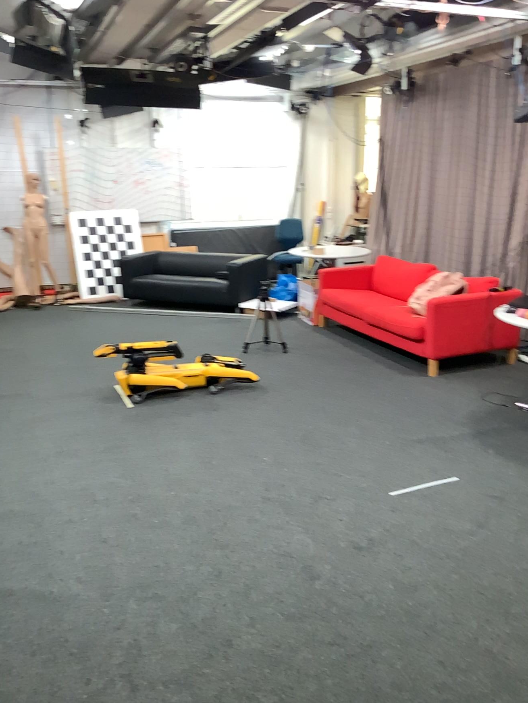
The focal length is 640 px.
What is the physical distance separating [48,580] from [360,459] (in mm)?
1856

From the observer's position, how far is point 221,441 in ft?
13.3

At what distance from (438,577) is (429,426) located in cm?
169

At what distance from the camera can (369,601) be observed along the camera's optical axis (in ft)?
8.31

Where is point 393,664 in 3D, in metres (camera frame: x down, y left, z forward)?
(1.06, -0.44, 2.22)

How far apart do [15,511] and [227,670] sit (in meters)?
1.55

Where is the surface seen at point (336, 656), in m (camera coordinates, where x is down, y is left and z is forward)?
(1.05, -0.25, 2.26)

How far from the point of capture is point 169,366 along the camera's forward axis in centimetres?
495

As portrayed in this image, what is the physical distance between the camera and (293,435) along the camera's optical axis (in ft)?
13.6

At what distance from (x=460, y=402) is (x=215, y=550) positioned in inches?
98.4

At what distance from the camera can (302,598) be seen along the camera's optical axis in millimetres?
2555

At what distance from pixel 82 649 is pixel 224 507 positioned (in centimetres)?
109

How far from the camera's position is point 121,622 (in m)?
2.43

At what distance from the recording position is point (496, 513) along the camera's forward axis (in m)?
3.17

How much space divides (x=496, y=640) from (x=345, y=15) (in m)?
4.30

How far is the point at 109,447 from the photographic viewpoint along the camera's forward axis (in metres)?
3.97

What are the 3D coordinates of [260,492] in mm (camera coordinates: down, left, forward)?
(744, 18, 3405)

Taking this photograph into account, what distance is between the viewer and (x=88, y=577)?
2697 mm
